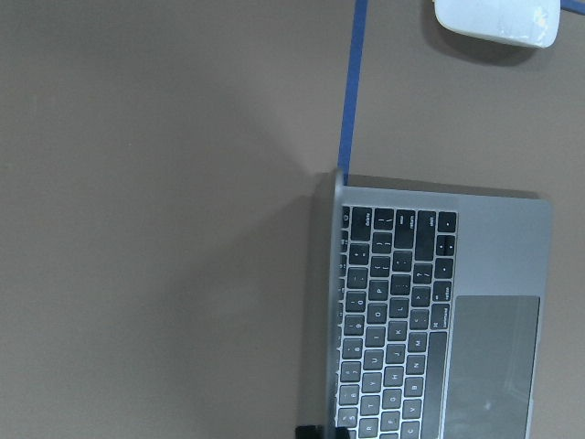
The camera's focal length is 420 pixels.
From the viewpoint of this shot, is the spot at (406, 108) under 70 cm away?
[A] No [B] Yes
[B]
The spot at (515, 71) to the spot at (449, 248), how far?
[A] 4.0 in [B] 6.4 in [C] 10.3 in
[B]
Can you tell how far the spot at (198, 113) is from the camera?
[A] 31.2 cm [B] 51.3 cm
[A]
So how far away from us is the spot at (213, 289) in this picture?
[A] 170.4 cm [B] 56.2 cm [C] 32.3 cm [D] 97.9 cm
[C]
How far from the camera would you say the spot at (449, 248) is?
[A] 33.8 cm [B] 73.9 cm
[A]
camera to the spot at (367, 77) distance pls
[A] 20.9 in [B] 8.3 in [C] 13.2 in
[C]
